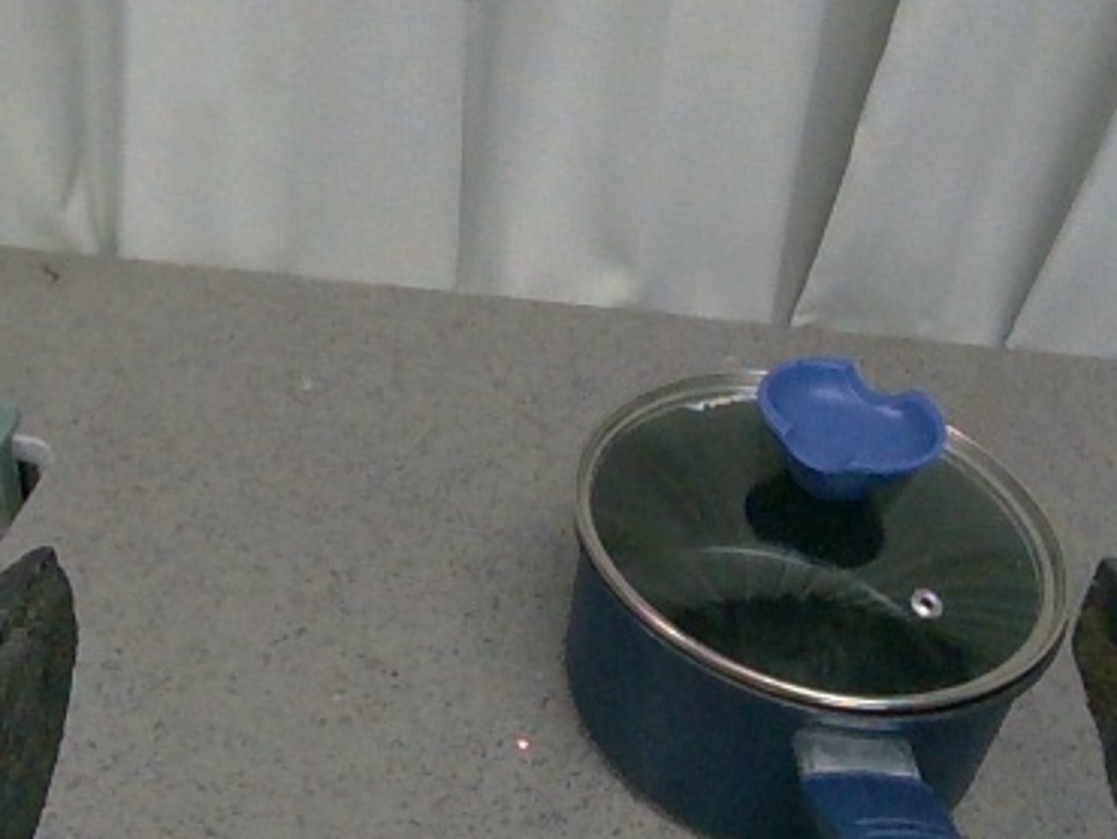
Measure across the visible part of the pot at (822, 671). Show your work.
Actual size ≈ 13.9 cm
Opposite edges: (578, 708), (997, 725)
Apparent size = sqrt((997 - 578)^2 + (725 - 708)^2) = 419 px
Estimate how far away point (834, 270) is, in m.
0.682
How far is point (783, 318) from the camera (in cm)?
70.9
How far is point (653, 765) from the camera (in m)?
0.408
